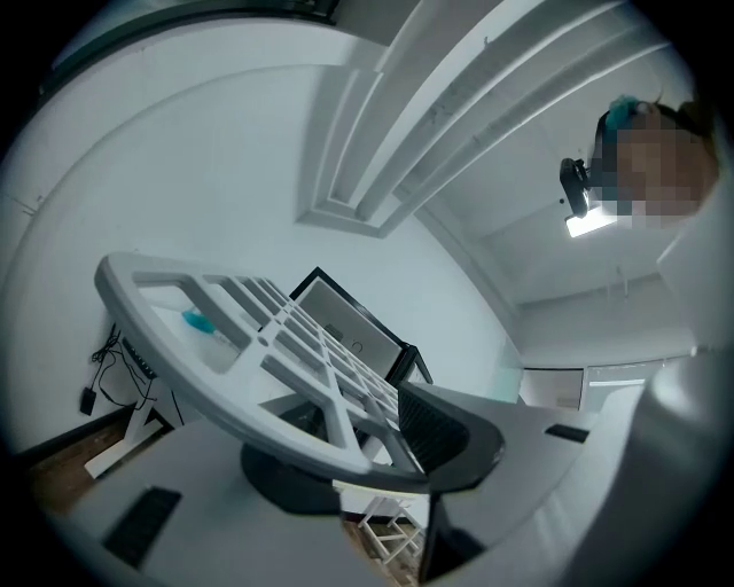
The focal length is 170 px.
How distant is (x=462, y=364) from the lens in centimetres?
138.8

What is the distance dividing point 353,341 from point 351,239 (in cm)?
78.0

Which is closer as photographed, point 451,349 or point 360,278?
point 360,278

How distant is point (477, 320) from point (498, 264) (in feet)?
3.945

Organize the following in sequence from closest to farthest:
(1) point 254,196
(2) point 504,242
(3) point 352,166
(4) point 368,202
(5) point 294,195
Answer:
(1) point 254,196 < (5) point 294,195 < (3) point 352,166 < (4) point 368,202 < (2) point 504,242

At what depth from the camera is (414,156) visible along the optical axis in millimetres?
737

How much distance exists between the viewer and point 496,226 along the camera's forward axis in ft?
5.833

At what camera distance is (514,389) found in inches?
67.94

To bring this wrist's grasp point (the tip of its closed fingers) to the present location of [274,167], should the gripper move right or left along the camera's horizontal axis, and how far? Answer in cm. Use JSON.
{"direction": "left", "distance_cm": 38.8}

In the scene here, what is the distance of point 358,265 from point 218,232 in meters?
0.827

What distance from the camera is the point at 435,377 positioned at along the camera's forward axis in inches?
47.56

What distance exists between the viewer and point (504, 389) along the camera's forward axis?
1628 mm

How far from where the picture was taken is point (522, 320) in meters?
2.304

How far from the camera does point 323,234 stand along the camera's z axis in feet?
3.716

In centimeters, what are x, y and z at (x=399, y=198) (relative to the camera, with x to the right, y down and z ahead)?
(30.2, -98.4, 160.3)

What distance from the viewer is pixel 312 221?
112.5 centimetres

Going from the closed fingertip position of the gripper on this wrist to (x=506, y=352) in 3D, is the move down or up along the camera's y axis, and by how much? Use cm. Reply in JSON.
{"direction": "down", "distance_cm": 66.5}

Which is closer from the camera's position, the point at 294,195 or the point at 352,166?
the point at 294,195

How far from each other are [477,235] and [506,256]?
0.540 m

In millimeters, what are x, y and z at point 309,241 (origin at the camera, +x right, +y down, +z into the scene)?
(-397, -357, 1068)

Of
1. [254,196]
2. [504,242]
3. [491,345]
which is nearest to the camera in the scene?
[254,196]

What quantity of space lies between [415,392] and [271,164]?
811 mm

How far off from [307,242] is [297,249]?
0.287 feet

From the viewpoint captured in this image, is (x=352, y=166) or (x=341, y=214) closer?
(x=352, y=166)

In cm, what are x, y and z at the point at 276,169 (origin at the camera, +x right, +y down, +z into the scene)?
(-37.9, -51.9, 56.3)

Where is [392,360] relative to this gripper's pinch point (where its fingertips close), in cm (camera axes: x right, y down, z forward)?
(7.1, 17.0, 46.1)

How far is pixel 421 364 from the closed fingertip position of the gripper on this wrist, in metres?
0.580
